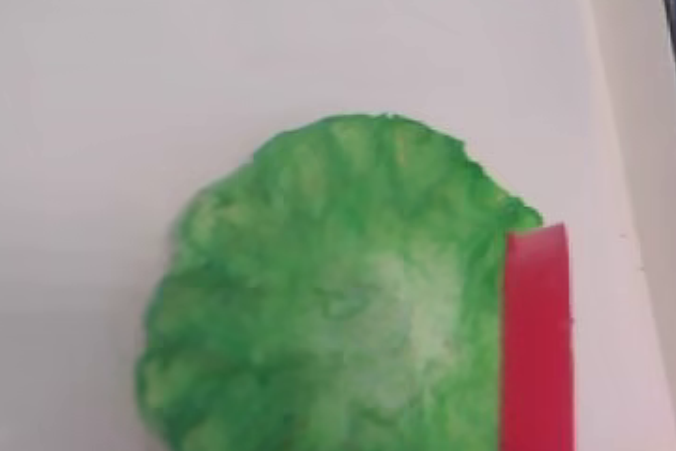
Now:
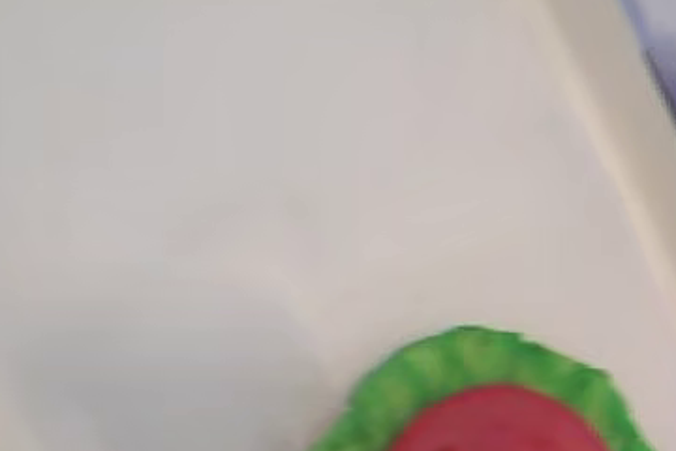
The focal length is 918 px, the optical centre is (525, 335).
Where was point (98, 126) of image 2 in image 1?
out of view
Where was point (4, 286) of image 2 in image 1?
out of view
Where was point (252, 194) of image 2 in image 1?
out of view
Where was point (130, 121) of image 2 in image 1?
out of view
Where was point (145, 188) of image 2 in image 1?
out of view
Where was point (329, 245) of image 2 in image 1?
out of view
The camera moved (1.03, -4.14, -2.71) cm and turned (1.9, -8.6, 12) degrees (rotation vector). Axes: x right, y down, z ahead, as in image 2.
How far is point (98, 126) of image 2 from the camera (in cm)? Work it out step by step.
Same point in image 1: out of view, so can't triangulate
Estimated depth ≈ 25.1 cm
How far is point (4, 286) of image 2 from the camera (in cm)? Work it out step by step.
Same point in image 1: out of view, so can't triangulate
Estimated depth ≈ 23.5 cm
